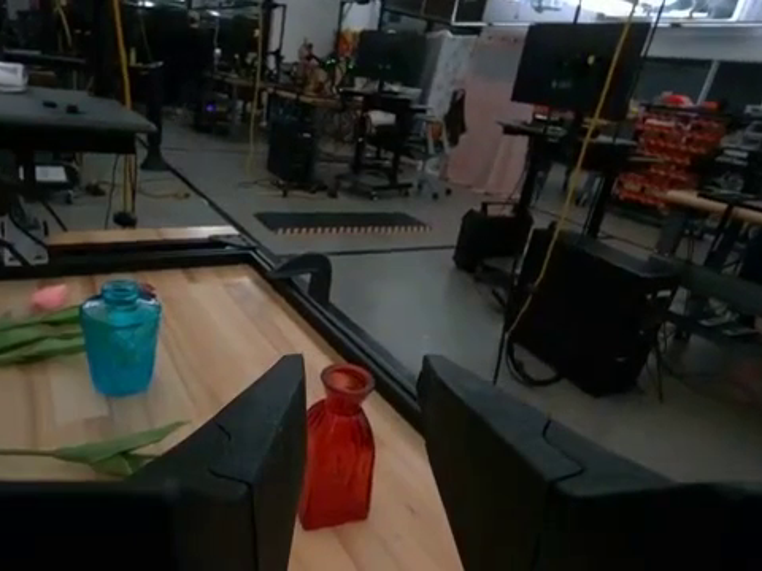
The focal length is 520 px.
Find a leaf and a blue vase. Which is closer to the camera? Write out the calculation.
Leaf: at (89, 452), depth ~ 39.0 cm
Blue vase: at (121, 311), depth ~ 44.1 cm
Depths: 39.0 < 44.1
Closer to the camera: leaf
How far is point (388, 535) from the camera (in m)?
0.365
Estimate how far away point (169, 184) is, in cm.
413.2
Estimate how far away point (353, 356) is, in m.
0.573
